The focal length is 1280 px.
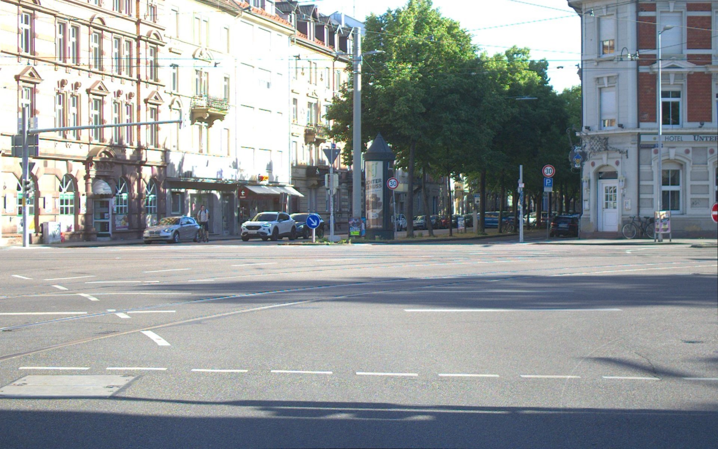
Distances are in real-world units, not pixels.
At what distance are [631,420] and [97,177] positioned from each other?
60.8 metres

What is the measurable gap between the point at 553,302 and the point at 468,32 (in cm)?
5318

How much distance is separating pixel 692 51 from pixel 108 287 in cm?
4195

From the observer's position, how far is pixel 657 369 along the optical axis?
11.5 metres

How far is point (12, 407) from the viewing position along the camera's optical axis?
8.73 meters

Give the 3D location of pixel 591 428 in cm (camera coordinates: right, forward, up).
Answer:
(159, 869, -140)

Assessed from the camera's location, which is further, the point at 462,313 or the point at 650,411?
the point at 462,313

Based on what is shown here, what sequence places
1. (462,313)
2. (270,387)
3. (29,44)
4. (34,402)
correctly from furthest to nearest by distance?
(29,44)
(462,313)
(270,387)
(34,402)

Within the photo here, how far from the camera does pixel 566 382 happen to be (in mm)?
10743

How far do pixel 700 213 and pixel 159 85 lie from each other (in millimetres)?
32617

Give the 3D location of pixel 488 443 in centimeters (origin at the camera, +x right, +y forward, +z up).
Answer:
(83, 805, -139)

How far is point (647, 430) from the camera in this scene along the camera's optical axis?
8.63 m

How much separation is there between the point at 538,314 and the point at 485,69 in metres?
53.4

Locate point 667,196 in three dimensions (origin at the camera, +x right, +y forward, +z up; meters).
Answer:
(13.95, 57.50, 1.03)

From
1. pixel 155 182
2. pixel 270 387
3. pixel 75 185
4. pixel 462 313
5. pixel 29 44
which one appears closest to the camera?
pixel 270 387

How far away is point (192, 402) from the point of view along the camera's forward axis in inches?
366

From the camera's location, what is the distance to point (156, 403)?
29.9 feet

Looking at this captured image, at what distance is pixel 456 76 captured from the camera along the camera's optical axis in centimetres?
6893

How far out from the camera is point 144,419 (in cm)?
860

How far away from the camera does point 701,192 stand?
57.5m

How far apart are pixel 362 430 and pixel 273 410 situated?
2.88ft

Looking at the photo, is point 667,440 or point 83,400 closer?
point 667,440
